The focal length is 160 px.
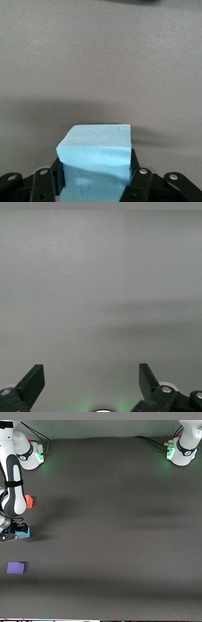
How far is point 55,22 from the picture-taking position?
0.19m

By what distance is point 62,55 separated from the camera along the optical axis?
19.7 centimetres

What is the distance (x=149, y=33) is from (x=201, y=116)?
11.7 centimetres

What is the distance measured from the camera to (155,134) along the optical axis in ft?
0.66

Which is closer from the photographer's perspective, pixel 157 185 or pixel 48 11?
pixel 157 185

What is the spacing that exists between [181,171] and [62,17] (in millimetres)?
239

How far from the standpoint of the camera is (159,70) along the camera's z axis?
19.0cm

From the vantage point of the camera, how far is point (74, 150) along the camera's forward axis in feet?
0.41

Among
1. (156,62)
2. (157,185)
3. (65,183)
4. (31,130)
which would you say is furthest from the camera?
(31,130)

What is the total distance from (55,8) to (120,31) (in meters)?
0.08

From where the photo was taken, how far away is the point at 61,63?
19.8cm

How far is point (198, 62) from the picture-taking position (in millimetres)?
185

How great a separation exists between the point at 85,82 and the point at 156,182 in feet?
0.43

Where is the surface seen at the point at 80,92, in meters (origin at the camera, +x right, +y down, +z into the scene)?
(-0.025, -0.011, 0.201)

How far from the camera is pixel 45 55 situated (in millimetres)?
199

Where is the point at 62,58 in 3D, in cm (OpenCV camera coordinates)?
(-4.6, -5.1, 19.7)

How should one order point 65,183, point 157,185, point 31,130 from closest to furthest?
point 157,185 < point 65,183 < point 31,130

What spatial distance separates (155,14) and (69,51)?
0.11m

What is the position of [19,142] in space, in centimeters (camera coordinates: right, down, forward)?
(-10.8, 5.5, 21.7)

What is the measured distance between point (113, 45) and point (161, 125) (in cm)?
11.3

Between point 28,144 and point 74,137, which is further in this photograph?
point 28,144

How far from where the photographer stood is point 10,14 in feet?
0.64

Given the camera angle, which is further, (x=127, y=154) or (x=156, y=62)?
(x=156, y=62)
